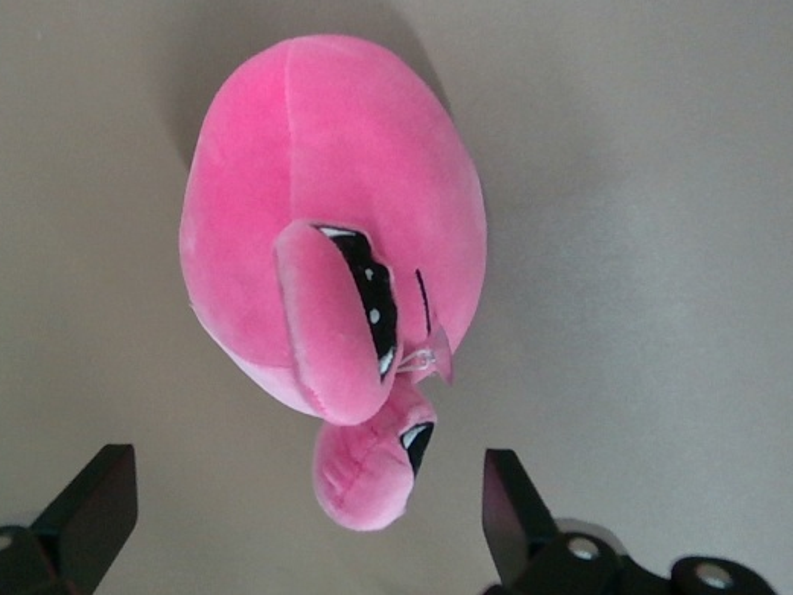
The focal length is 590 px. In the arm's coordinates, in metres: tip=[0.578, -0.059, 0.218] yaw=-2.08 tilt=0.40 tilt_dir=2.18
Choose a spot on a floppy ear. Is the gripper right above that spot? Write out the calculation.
Floppy ear: pixel (344, 385)
Where the gripper would land: (390, 221)
Offset right in the image ≈ 0.008 m (measured parallel to the ground, though from here the point appears left of the landing spot)
Offset up in the image ≈ 0.025 m (measured parallel to the ground, though from here the point appears below the landing spot)
Image right, in the arm's axes = (cos(yaw), sin(yaw)) = (cos(-2.08), sin(-2.08)) = (-0.487, -0.873)
Image up, in the arm's axes = (-sin(yaw), cos(yaw)) = (0.873, -0.487)
Move = offset right × image right + offset up × image up = 0.008 × (-0.487, -0.873) + 0.025 × (0.873, -0.487) = (0.018, -0.019) m
Goal = tip + move = (0.578, -0.059) + (0.018, -0.019) = (0.596, -0.078) m
Length of the move = √(0.018² + (-0.019)²) = 0.026 m
Lined up (within 0.02 m)? 0.026 ≥ 0.02, so no
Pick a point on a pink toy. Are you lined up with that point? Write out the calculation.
Pink toy: pixel (334, 225)
Where the gripper would land: (390, 221)
Offset right in the image ≈ -0.002 m
Offset up in the image ≈ 0.057 m
Image right, in the arm's axes = (cos(yaw), sin(yaw)) = (cos(-2.08), sin(-2.08)) = (-0.487, -0.873)
Image up, in the arm's axes = (-sin(yaw), cos(yaw)) = (0.873, -0.487)
Move = offset right × image right + offset up × image up = -0.002 × (-0.487, -0.873) + 0.057 × (0.873, -0.487) = (0.051, -0.026) m
Goal = tip + move = (0.578, -0.059) + (0.051, -0.026) = (0.629, -0.085) m
Length of the move = √(0.051² + (-0.026)²) = 0.057 m
Lined up (within 0.02 m)? 0.057 ≥ 0.02, so no
